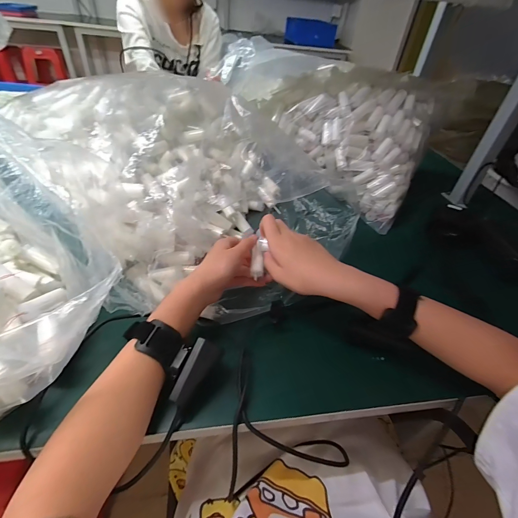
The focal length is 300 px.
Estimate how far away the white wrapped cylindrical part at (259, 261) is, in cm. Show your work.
Endpoints: (262, 238), (254, 280)
Physical span ≈ 6.2 cm
Span in pixels = √((262 - 254)² + (280 - 238)²) = 43 px
Distance from the camera = focal length × physical span / span in pixels = 300 × 6.2 / 43 = 43.3 cm
